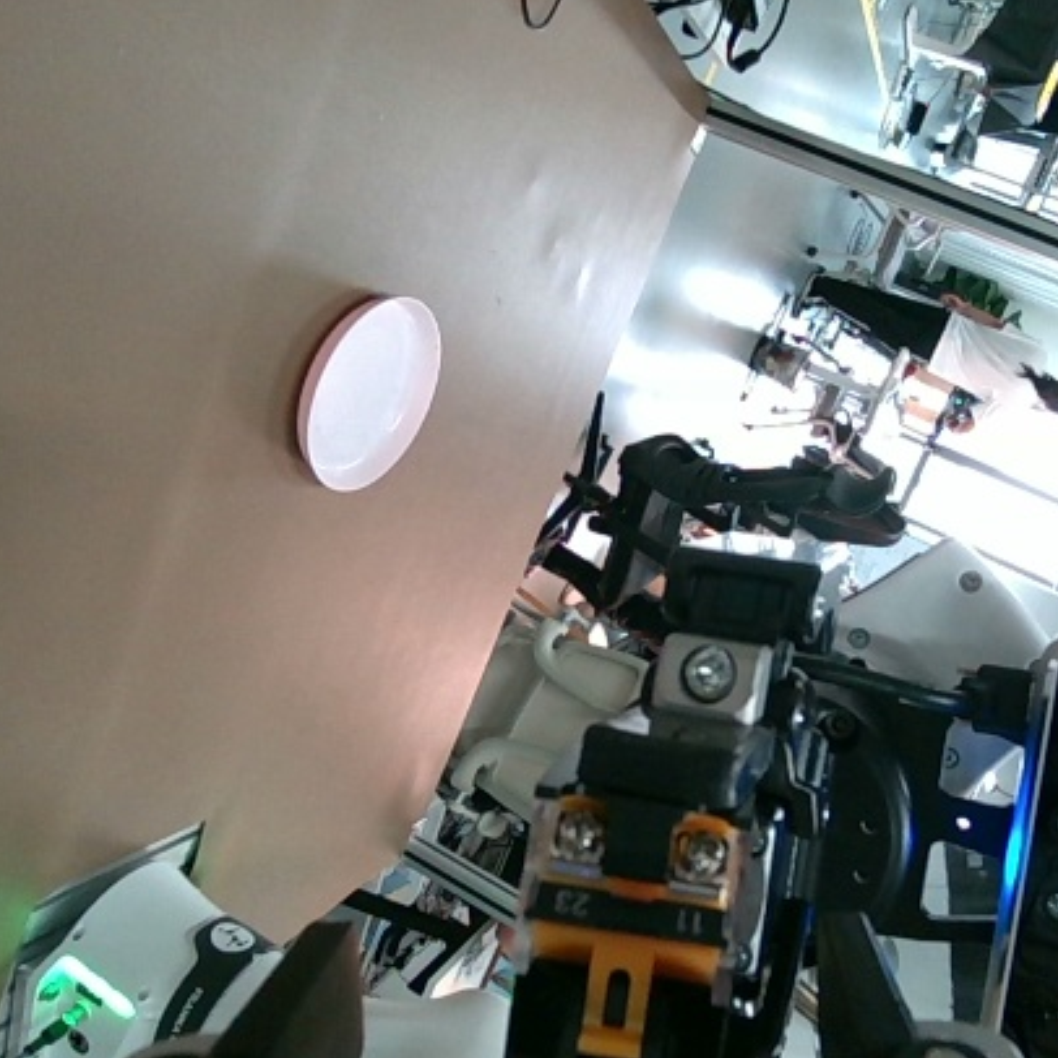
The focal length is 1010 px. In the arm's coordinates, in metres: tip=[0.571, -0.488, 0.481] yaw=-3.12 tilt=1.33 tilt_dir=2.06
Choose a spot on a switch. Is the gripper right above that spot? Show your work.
Switch: at (637, 942)
Where the gripper would land: (593, 953)
Error right in the picture: about 0.003 m
Error up in the picture: about 0.023 m
Picture right, in the arm's axes = (cos(yaw), sin(yaw)) = (cos(-3.12), sin(-3.12)) = (-1.000, -0.022)
Picture up, in the arm's axes = (-sin(yaw), cos(yaw)) = (0.022, -1.000)
Move = error right * picture right + error up * picture up = 0.003 * (-1.000, -0.022) + 0.023 * (0.022, -1.000) = (-0.002, -0.023) m
New position = tip + move = (0.571, -0.488) + (-0.002, -0.023) = (0.569, -0.511) m
Distance to move = sqrt((-0.002)^2 + (-0.023)^2) = 0.023 m
Lined up (within 0.02 m)? 0.023 >= 0.02, so no
